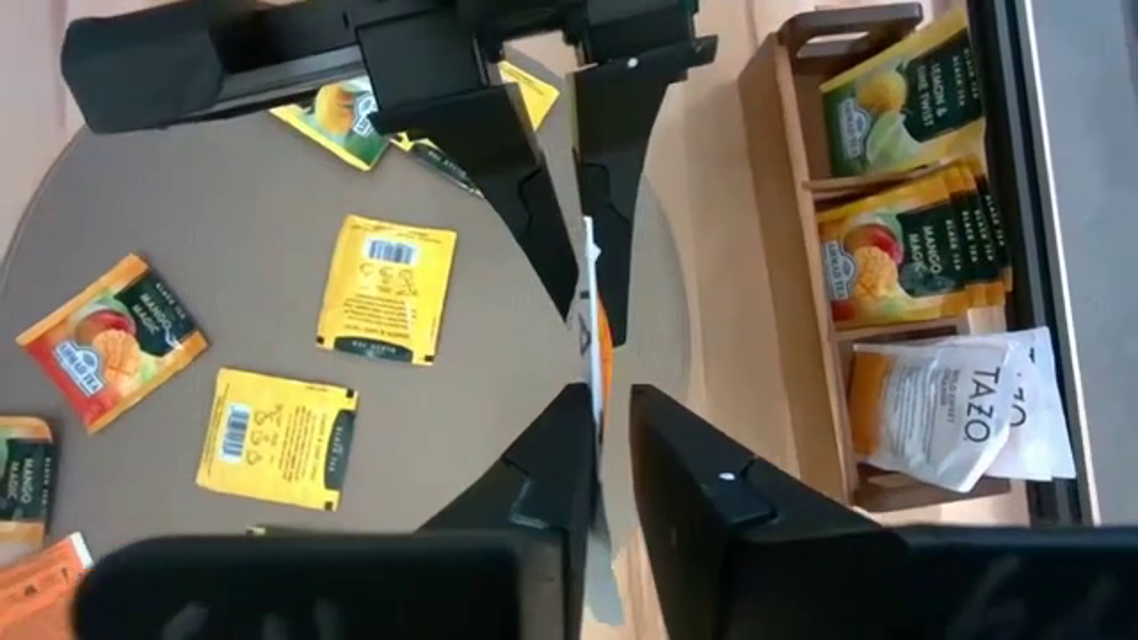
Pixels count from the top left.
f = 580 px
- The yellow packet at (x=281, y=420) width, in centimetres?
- 7.6 centimetres.
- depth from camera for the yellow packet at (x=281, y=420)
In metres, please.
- 0.309 metres.
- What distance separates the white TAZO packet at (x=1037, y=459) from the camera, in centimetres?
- 25.0 centimetres.
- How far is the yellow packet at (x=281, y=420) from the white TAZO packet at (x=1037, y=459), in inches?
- 14.3 inches.
